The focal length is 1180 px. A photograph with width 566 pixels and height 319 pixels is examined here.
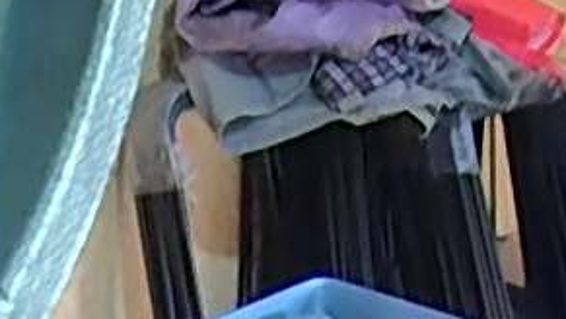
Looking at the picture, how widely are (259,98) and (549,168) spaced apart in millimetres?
516

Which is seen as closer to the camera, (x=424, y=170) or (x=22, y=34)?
(x=22, y=34)

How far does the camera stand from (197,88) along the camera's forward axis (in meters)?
1.53

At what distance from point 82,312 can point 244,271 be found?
0.30m

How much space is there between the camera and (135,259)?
1.62m

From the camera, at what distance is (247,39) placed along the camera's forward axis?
1.54 m

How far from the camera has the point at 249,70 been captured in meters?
1.54

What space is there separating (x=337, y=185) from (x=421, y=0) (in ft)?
1.04

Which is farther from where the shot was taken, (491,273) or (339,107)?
(491,273)

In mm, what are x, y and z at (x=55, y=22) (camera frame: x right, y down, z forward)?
(-43, -26, 221)

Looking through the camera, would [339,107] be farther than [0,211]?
Yes

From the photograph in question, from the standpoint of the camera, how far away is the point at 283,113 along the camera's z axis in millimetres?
1519

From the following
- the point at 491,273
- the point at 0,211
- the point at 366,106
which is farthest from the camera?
the point at 491,273

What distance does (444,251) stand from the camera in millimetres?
1652

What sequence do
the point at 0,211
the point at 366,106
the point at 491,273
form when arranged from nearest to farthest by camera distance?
the point at 0,211 < the point at 366,106 < the point at 491,273

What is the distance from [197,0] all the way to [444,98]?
36.0 centimetres

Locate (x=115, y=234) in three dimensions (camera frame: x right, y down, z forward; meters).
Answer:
(-0.237, 0.106, 1.668)

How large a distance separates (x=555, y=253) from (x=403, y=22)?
0.54m

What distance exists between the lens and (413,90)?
60.67 inches

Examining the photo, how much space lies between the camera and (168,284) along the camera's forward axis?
5.230 ft

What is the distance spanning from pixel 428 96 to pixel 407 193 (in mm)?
148

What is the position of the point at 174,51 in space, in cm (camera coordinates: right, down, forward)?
(-15.1, -14.9, 162.8)

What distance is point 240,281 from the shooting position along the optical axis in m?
1.88
